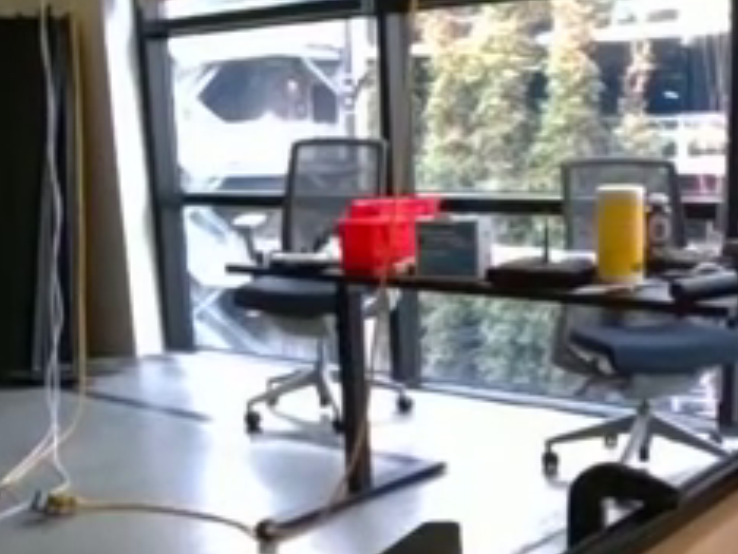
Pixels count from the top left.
The real-world distance between the spot at (x=182, y=536) and the spot at (x=159, y=432) is approximately 1.04 m.
Relative to the camera, the spot at (x=159, y=432) sits at a depth of 3.75 m.
Checking the spot at (x=182, y=536) against the spot at (x=378, y=20), the one with less depth is the spot at (x=182, y=536).
The segment joining the spot at (x=638, y=172) and the spot at (x=378, y=20) has a length of 1.30 m.
distance from the spot at (x=140, y=536) to the spot at (x=353, y=245) is roughly 0.96 m
The range from the camera to the spot at (x=140, y=536) is 2.77 m.
The range from the camera to the spot at (x=638, y=172) is 3.04 m.
